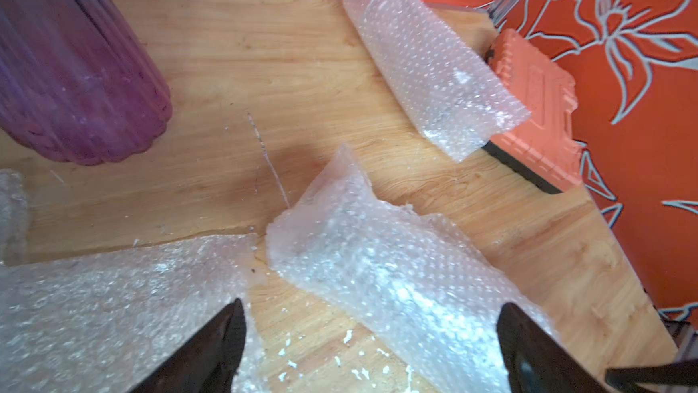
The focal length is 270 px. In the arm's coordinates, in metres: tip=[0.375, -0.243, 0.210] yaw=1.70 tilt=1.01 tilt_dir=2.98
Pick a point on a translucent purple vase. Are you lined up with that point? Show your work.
Translucent purple vase: at (77, 92)
Spot straight below the gripper: (291, 314)
Gap right in the picture: about -0.162 m
Gap up in the picture: about 0.118 m
Picture right, in the arm's axes = (cos(yaw), sin(yaw)) = (cos(1.70), sin(1.70)) = (-0.129, 0.992)
Picture up, in the arm's axes = (-sin(yaw), cos(yaw)) = (-0.992, -0.129)
Move = gap right * picture right + gap up * picture up = -0.162 * (-0.129, 0.992) + 0.118 * (-0.992, -0.129) = (-0.096, -0.176) m
New position = tip + move = (0.375, -0.243) + (-0.096, -0.176) = (0.279, -0.419) m
Distance to move = sqrt((-0.096)^2 + (-0.176)^2) = 0.200 m
Lined up (within 0.02 m)? 0.200 >= 0.02, so no
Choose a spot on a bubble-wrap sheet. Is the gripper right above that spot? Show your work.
Bubble-wrap sheet: at (459, 105)
Spot straight below the gripper: (291, 314)
Gap right in the picture: about 0.155 m
Gap up in the picture: about 0.207 m
Picture right, in the arm's axes = (cos(yaw), sin(yaw)) = (cos(1.70), sin(1.70)) = (-0.129, 0.992)
Picture up, in the arm's axes = (-sin(yaw), cos(yaw)) = (-0.992, -0.129)
Move = gap right * picture right + gap up * picture up = 0.155 * (-0.129, 0.992) + 0.207 * (-0.992, -0.129) = (-0.225, 0.127) m
New position = tip + move = (0.375, -0.243) + (-0.225, 0.127) = (0.150, -0.116) m
Distance to move = sqrt((-0.225)^2 + 0.127^2) = 0.258 m
Lined up (within 0.02 m)? 0.258 >= 0.02, so no
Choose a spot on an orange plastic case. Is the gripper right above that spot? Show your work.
Orange plastic case: at (542, 145)
Spot straight below the gripper: (291, 314)
Gap right in the picture: about 0.346 m
Gap up in the picture: about 0.216 m
Picture right, in the arm's axes = (cos(yaw), sin(yaw)) = (cos(1.70), sin(1.70)) = (-0.129, 0.992)
Picture up, in the arm's axes = (-sin(yaw), cos(yaw)) = (-0.992, -0.129)
Move = gap right * picture right + gap up * picture up = 0.346 * (-0.129, 0.992) + 0.216 * (-0.992, -0.129) = (-0.259, 0.315) m
New position = tip + move = (0.375, -0.243) + (-0.259, 0.315) = (0.116, 0.072) m
Distance to move = sqrt((-0.259)^2 + 0.315^2) = 0.408 m
Lined up (within 0.02 m)? 0.408 >= 0.02, so no
